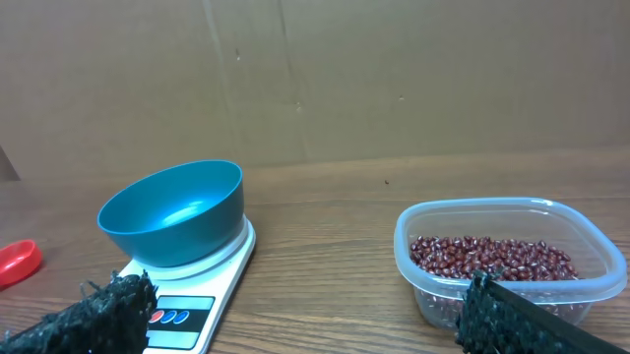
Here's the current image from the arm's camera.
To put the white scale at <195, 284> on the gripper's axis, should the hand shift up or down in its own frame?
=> down
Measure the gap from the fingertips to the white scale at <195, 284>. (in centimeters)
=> 29.1
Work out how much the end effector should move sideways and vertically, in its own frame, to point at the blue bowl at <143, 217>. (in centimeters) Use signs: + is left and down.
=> (+22.4, +15.3)
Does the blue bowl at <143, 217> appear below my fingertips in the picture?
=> no
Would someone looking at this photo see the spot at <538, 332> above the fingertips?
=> no
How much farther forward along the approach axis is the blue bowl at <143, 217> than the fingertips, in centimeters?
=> 28.3
